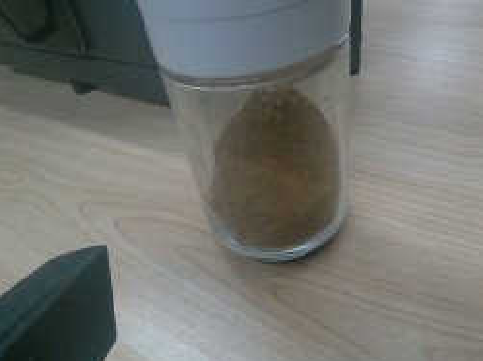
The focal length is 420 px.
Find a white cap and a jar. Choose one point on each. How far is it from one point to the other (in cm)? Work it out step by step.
White cap: at (216, 37), depth: about 9.7 cm
Jar: at (251, 55), depth: about 9.9 cm
Difference in the image plane: about 0.8 cm
Depth difference = 9.9 - 9.7 = 0.2 cm
Total distance = sqrt(difference in the image plane^2 + depth difference^2) = sqrt(0.8^2 + 0.2^2) = 0.8 cm
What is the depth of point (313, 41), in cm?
10.2
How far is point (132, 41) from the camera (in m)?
0.24
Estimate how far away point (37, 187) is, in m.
0.22
